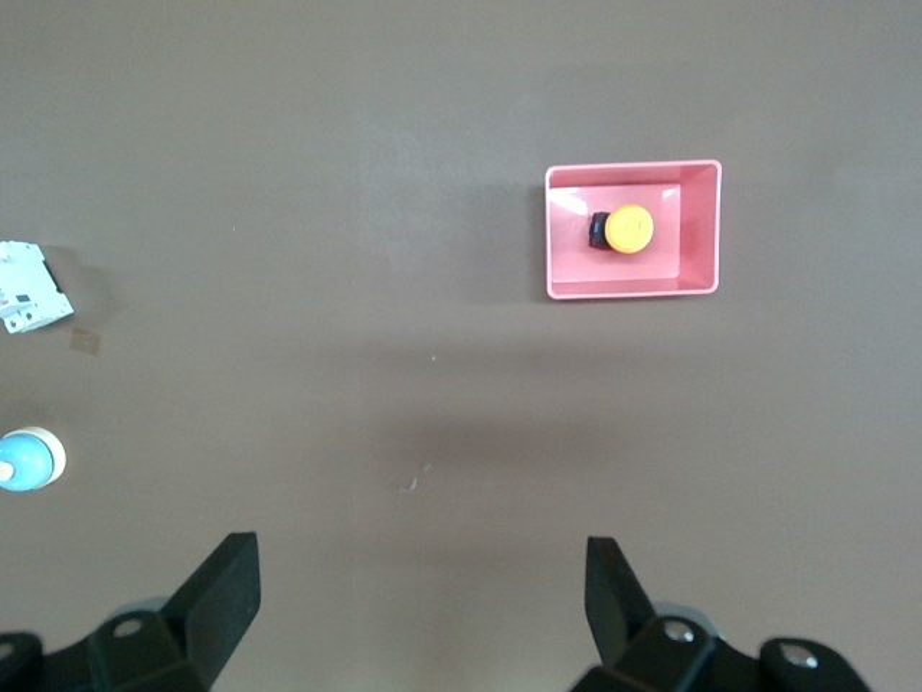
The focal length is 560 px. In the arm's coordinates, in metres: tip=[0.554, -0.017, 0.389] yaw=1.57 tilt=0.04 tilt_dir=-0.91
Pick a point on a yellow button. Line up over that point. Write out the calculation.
Yellow button: at (628, 227)
Where the gripper would land: (462, 353)
Error right in the image ~ 0.138 m
Error up in the image ~ 0.115 m
Image right, in the arm's axes = (cos(yaw), sin(yaw)) = (cos(1.57), sin(1.57)) = (0.001, 1.000)
Image up, in the arm's axes = (-sin(yaw), cos(yaw)) = (-1.000, 0.001)
Move = error right * image right + error up * image up = 0.138 * (0.001, 1.000) + 0.115 * (-1.000, 0.001) = (-0.115, 0.138) m
Target = tip + move = (0.554, -0.017) + (-0.115, 0.138) = (0.439, 0.121) m
Distance to move = sqrt((-0.115)**2 + 0.138**2) = 0.180 m
Lined up before moving (within 0.02 m)? 0.180 >= 0.02, so no
